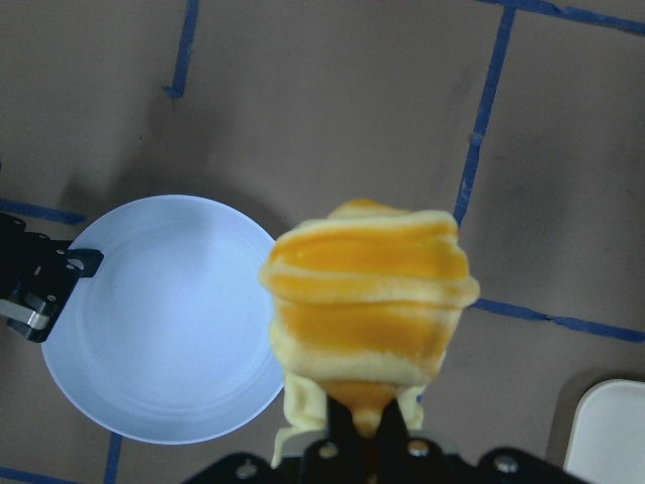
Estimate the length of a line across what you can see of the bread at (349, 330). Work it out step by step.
Actual span: about 5.6 cm
Opposite edges: (270, 336), (458, 323)
Apparent span = sqrt((458 - 270)^2 + (336 - 323)^2) = 188 px
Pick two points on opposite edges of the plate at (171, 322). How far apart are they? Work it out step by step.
Actual span: about 19.8 cm
Opposite edges: (150, 197), (167, 444)
Apparent span = sqrt((167 - 150)^2 + (444 - 197)^2) = 248 px
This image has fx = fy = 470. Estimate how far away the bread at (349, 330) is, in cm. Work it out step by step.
Depth = focal length * actual span / apparent span = 470 * 5.6 / 188 = 14.0 cm
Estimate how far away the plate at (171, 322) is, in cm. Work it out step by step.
Depth = focal length * actual span / apparent span = 470 * 19.8 / 248 = 37.5 cm
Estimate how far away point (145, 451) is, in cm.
41.2
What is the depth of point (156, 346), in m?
0.396
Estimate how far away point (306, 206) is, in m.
0.381
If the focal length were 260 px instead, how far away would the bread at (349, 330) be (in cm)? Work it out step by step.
Depth = focal length * actual span / apparent span = 260 * 5.6 / 188 = 7.7 cm
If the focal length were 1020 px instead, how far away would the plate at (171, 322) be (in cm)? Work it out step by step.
Depth = focal length * actual span / apparent span = 1020 * 19.8 / 248 = 81.4 cm
